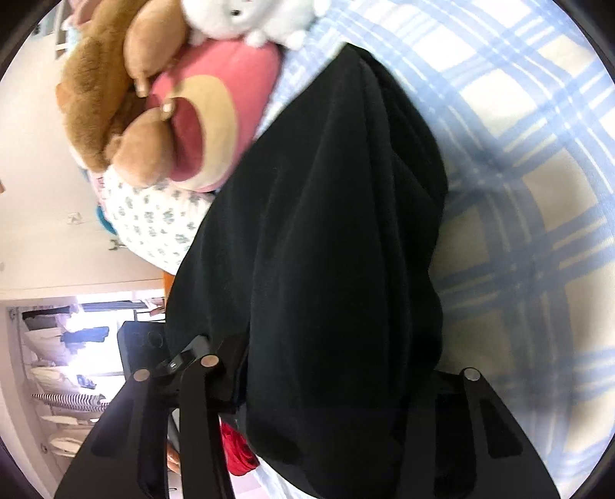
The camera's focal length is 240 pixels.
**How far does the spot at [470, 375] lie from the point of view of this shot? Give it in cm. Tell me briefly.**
Somewhere near 6 cm.

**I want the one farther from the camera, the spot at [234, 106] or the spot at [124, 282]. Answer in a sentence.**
I'd go with the spot at [124, 282].

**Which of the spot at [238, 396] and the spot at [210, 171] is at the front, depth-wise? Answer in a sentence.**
The spot at [238, 396] is the nearer one.

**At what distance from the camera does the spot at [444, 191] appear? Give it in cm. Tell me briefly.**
Estimated at 9 cm.

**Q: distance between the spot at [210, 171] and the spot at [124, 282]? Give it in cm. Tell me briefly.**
About 141 cm apart.

